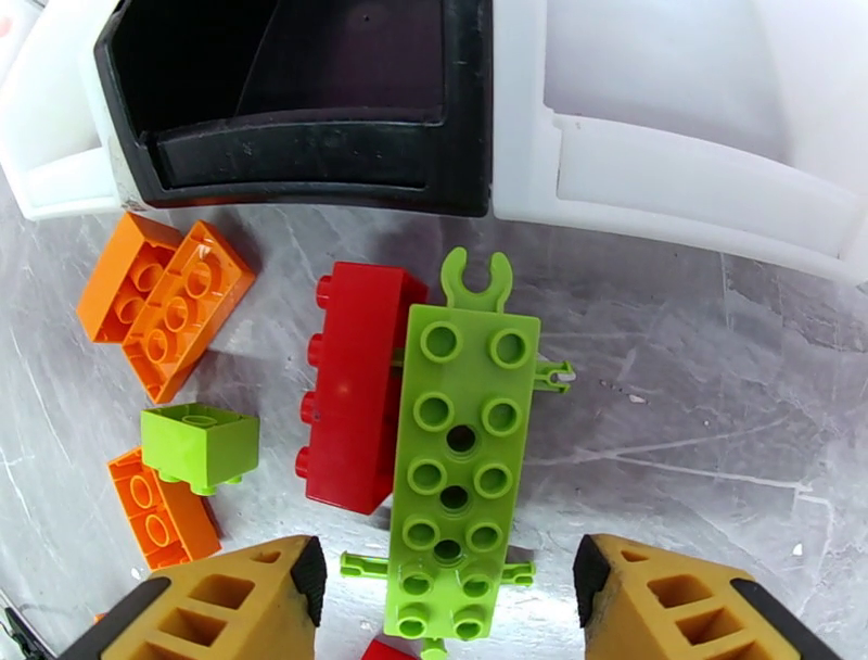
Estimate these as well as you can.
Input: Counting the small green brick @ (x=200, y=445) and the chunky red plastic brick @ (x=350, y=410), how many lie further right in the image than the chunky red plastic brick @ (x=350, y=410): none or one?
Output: none
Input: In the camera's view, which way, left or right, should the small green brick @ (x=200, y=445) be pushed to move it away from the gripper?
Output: left
